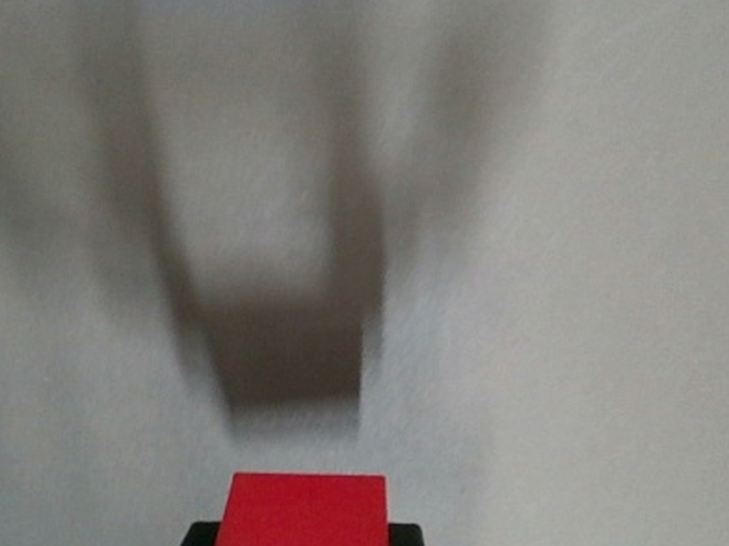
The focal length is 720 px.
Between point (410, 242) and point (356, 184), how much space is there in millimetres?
20

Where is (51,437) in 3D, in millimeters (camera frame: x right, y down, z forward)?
(-86, 45, 192)

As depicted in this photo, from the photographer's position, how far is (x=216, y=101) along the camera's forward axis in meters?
0.153

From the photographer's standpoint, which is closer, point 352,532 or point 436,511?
point 352,532

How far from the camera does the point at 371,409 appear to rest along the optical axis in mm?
195

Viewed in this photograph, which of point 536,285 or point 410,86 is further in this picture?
point 536,285

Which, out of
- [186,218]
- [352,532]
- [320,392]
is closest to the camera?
[352,532]

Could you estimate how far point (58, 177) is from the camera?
0.157 m

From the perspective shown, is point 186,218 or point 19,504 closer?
point 186,218

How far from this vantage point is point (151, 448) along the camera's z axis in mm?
196

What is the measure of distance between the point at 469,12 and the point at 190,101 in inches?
2.36

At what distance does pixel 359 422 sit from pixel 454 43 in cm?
10.1

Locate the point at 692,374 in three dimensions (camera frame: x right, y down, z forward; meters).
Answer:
(0.090, 0.028, 0.197)

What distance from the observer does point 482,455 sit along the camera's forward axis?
0.680 feet

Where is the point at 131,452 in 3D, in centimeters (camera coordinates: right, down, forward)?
(-6.5, 5.0, 19.6)

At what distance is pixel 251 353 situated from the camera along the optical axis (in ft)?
0.606

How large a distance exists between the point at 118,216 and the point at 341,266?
0.053 metres

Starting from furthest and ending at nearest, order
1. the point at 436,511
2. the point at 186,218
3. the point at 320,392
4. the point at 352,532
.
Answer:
the point at 436,511 → the point at 320,392 → the point at 186,218 → the point at 352,532

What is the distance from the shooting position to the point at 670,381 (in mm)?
198

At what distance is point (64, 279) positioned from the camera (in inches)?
6.71

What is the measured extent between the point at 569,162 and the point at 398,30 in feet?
0.160

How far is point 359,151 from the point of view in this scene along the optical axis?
16.0 centimetres

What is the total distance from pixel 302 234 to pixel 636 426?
0.372 ft
